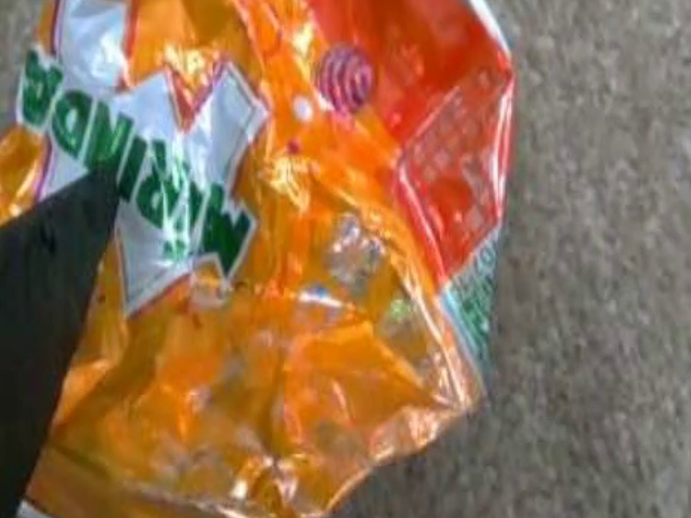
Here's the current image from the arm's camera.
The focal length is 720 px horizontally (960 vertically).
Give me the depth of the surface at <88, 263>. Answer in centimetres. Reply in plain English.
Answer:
It's roughly 10.2 cm from the lens.
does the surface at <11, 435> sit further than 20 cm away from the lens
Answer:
nope
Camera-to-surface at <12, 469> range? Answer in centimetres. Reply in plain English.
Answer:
Its depth is about 8.7 cm.
